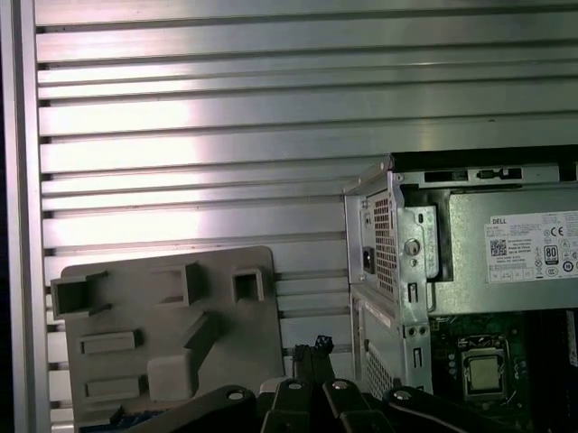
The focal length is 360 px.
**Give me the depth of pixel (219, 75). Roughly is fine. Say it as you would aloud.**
Thirty-eight centimetres

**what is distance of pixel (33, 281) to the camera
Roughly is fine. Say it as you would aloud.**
Thirty-seven centimetres

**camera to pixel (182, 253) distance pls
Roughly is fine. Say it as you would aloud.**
Thirty-eight centimetres

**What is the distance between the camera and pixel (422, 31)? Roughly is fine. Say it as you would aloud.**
Thirty-nine centimetres

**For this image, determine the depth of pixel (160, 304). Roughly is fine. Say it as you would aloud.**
Thirty-four centimetres

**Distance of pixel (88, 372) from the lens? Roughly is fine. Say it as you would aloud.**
Thirty-six centimetres

